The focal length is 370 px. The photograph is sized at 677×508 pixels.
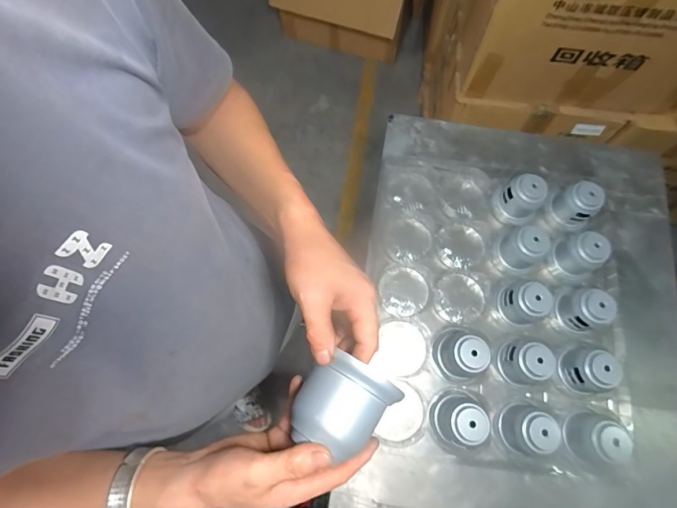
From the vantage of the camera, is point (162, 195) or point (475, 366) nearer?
point (162, 195)

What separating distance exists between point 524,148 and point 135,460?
900 millimetres

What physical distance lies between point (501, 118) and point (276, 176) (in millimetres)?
1031

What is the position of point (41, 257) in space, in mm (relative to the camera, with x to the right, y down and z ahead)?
(-160, 2, 201)

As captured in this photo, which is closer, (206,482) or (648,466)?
(206,482)

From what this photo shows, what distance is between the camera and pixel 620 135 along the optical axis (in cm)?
114.4

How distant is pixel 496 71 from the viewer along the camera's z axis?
1.046 metres

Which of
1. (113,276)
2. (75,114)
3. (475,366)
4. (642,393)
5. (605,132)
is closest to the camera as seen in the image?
(75,114)

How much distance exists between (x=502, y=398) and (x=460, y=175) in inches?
18.02

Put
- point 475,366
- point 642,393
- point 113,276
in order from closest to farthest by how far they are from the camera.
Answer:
point 113,276 → point 475,366 → point 642,393

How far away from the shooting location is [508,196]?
735 millimetres

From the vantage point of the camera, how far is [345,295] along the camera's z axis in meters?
0.299

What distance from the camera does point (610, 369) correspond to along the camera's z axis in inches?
23.61

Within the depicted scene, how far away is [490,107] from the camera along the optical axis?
1.142m

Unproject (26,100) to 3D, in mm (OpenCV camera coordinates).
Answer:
(-150, -74, 179)

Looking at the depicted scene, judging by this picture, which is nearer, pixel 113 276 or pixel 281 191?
pixel 113 276

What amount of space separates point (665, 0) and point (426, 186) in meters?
0.609

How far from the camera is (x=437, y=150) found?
836 mm

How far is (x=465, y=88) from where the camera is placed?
1108 millimetres

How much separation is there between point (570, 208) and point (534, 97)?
557 mm

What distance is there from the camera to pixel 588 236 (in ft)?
2.217

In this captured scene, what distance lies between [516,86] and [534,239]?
0.642m

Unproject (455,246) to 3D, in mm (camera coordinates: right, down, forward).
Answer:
(243, -15, 773)
